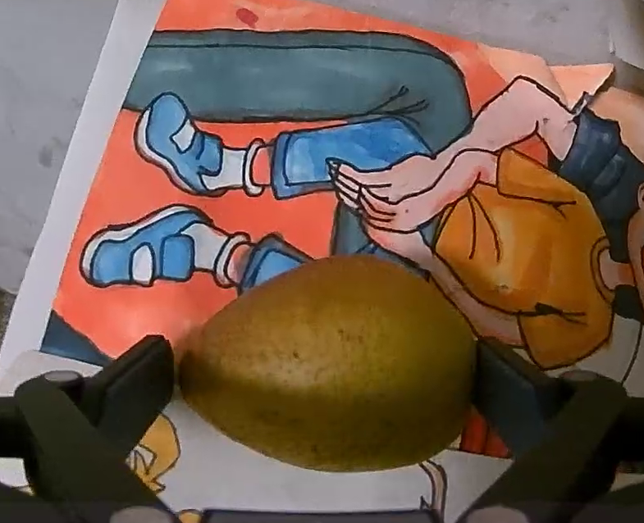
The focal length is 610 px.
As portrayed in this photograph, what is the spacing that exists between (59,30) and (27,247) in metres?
0.359

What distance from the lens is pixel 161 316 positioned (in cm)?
16.9

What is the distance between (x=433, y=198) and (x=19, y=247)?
1.690 feet

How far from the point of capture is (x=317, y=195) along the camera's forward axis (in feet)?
0.628

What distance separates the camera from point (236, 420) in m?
0.143

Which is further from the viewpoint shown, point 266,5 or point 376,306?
point 266,5

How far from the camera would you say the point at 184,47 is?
20.5 cm

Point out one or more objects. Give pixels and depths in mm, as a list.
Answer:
- cartoon poster (281, 123): 199 mm
- pear (328, 365): 134 mm

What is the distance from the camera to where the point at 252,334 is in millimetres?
140

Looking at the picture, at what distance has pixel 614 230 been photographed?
210mm

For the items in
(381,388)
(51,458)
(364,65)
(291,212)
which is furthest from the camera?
(364,65)

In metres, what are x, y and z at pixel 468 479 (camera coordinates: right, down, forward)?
(0.043, 0.065, 0.168)

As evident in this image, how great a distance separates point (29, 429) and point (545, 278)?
0.550ft

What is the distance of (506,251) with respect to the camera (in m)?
0.199

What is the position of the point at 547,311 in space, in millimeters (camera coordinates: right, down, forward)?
(76, 18, 194)

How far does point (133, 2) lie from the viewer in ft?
0.698

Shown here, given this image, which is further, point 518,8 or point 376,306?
point 518,8

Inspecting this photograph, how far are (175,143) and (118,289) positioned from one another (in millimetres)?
53
